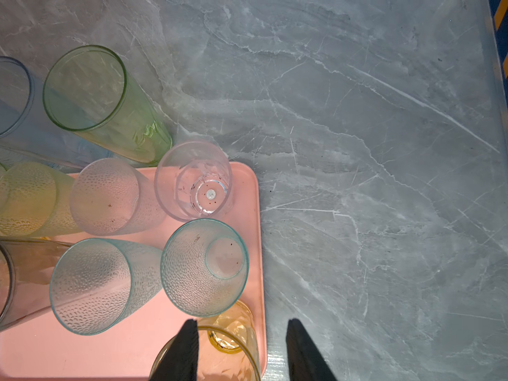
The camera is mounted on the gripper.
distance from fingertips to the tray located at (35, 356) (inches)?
approx. 15.5 inches
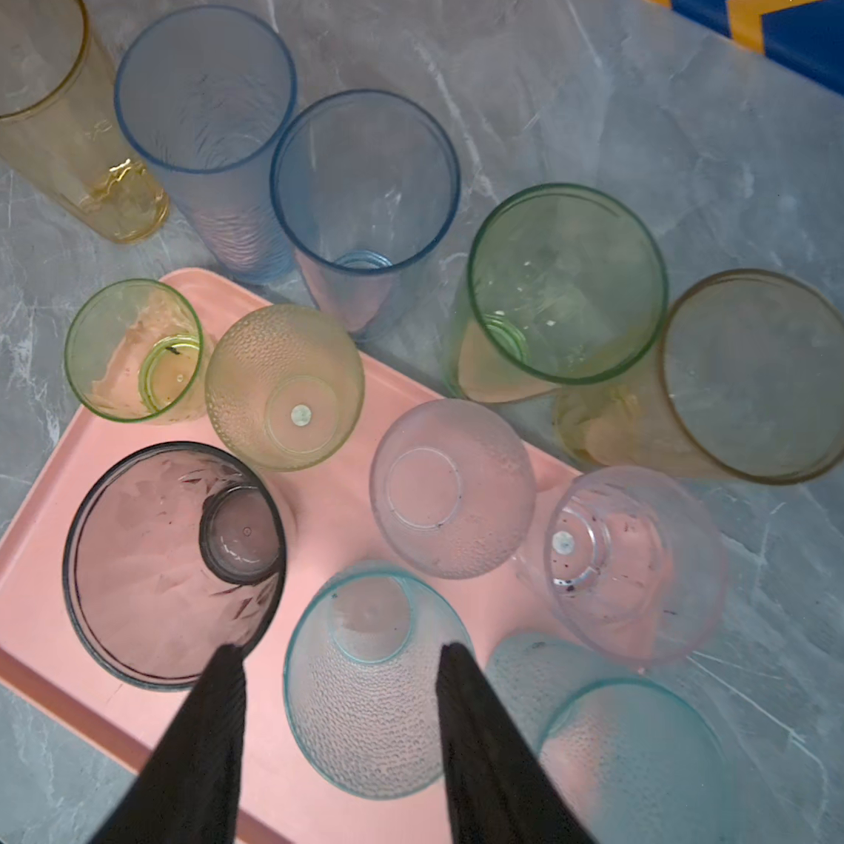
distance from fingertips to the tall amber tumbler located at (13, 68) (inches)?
approx. 13.3 inches
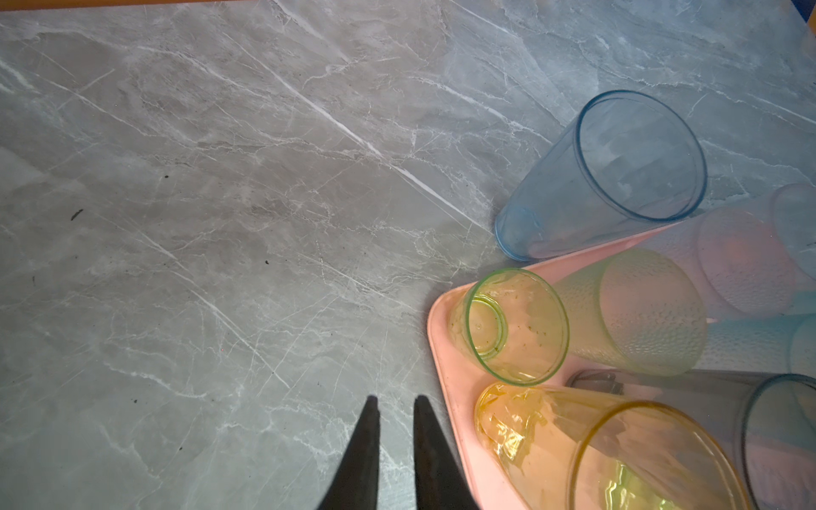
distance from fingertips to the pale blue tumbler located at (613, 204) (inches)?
approx. 6.0 inches
